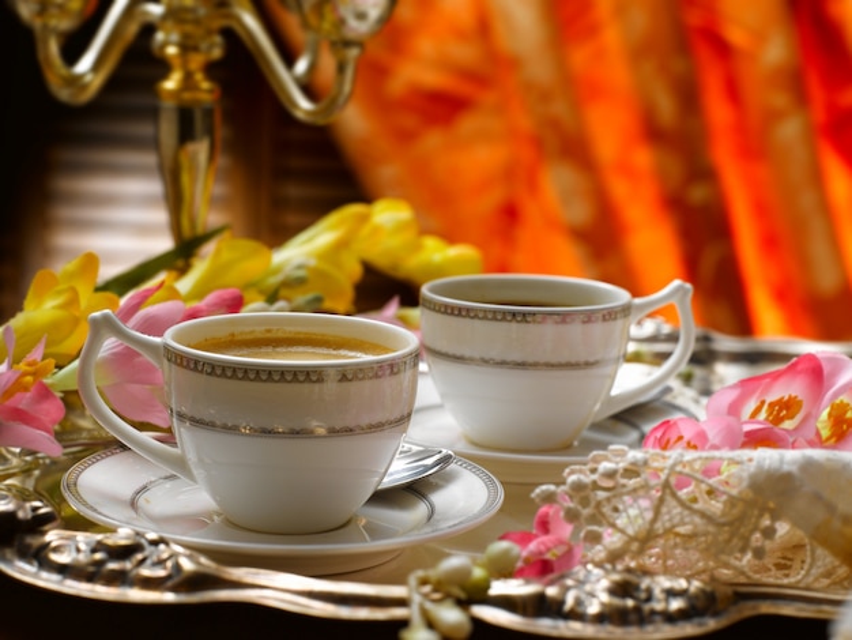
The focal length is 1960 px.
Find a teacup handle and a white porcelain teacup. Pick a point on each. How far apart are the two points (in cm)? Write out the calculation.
Teacup handle: pixel (104, 410), depth ≈ 67.0 cm
White porcelain teacup: pixel (272, 410), depth ≈ 62.6 cm
Gap across the image ≈ 6.1 cm
Depth gap = 67.0 − 62.6 = 4.4 cm
Total distance = √(gap across the image² + depth gap²) = √(6.1² + 4.4²) = 7.5 cm
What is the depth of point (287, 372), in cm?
62.3
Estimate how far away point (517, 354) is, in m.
0.751
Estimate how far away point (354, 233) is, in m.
0.913
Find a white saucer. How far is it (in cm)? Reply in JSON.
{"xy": [319, 553], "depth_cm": 62.0}
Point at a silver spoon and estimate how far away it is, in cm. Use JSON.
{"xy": [415, 465], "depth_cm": 70.6}
